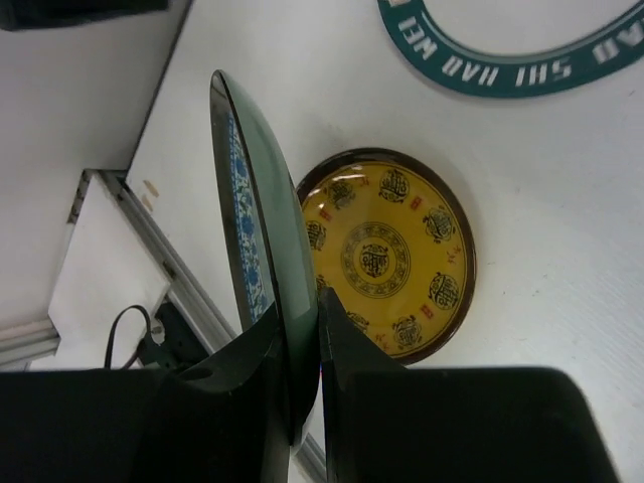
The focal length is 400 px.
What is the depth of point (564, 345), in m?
0.22
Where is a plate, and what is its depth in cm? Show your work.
Position in the image: (392, 244)
Edge pixels: (316, 168), (463, 318)
Span in the image = √((463 − 316)² + (318 − 168)²) = 210 px
Actual span ≈ 14.2 cm
Distance = focal length × actual span ÷ span in the image = 400 × 14.2 ÷ 210 = 27.0 cm
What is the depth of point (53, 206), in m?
0.52
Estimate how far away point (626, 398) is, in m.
0.21
